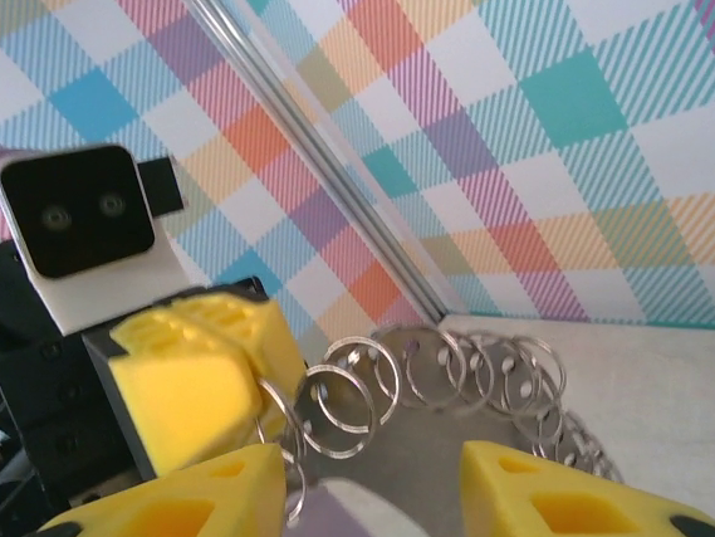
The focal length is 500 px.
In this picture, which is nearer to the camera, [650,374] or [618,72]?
[618,72]

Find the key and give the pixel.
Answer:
(362, 536)

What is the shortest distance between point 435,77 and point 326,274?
1.353 ft

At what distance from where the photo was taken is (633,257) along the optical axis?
0.579 meters

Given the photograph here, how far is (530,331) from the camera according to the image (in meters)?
0.752

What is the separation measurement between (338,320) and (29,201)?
76.2 cm

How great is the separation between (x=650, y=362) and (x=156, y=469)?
0.591 meters

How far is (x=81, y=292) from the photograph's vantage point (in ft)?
0.586

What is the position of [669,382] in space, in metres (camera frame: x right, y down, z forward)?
(0.338, 0.124, 0.525)

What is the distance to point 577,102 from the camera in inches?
19.70

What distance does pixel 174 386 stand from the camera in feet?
0.392

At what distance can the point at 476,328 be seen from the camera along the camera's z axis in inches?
33.86

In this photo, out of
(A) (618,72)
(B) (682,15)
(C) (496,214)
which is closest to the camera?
(B) (682,15)

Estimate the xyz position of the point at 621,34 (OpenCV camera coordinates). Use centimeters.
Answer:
(23.1, -20.4, 43.0)

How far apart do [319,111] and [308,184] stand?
0.131 m

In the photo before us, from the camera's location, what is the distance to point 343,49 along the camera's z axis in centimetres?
68.8

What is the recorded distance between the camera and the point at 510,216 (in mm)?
681

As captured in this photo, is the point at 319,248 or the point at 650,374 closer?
the point at 650,374
